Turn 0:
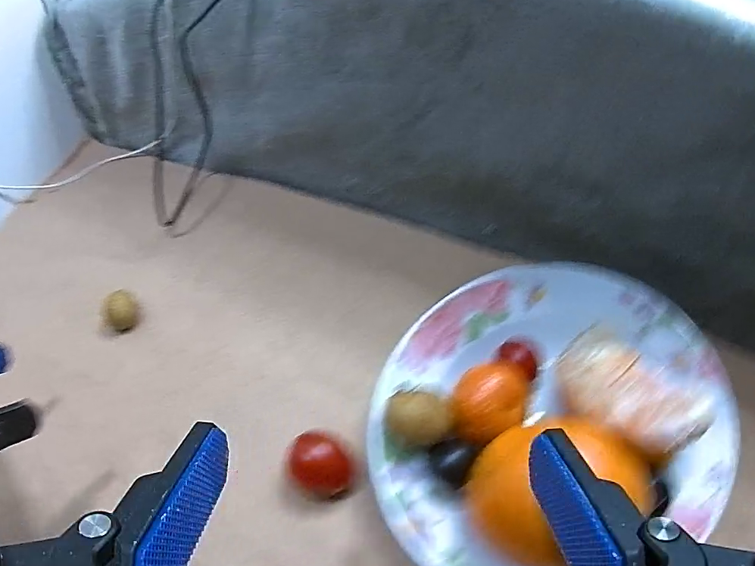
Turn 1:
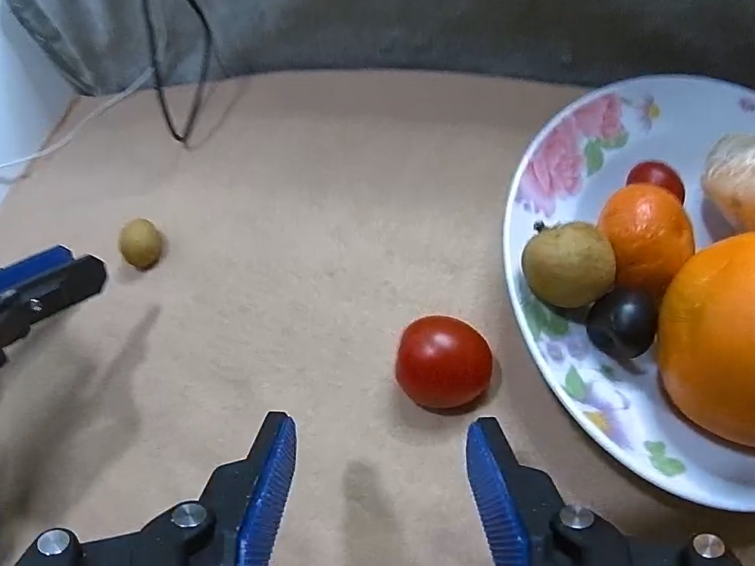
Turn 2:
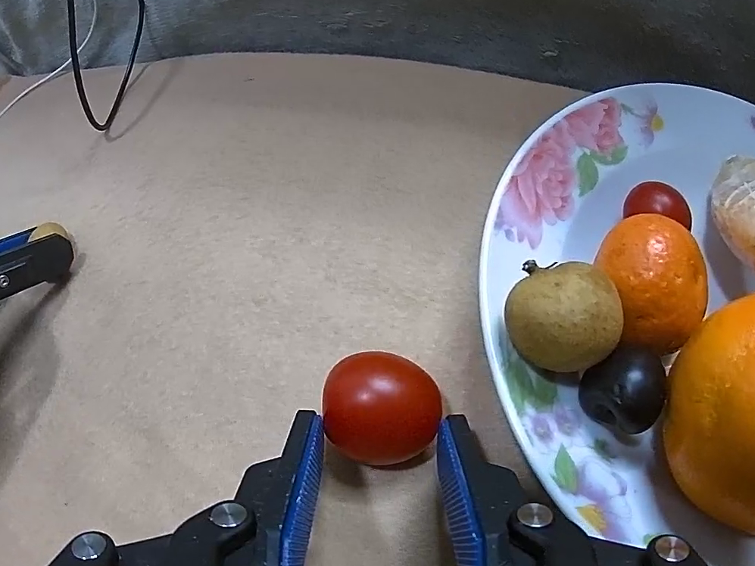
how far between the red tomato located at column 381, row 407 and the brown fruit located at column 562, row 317 49mm
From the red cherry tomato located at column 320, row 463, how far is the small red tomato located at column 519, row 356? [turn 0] 109mm
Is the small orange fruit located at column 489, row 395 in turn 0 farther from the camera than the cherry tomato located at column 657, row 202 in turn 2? yes
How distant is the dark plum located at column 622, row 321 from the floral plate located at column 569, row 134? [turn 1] 85mm
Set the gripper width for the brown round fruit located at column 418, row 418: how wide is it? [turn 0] 30mm
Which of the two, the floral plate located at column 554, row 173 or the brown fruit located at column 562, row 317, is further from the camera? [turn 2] the floral plate
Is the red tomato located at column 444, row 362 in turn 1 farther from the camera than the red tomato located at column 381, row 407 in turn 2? yes
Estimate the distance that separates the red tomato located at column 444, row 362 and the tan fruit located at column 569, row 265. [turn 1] 48mm
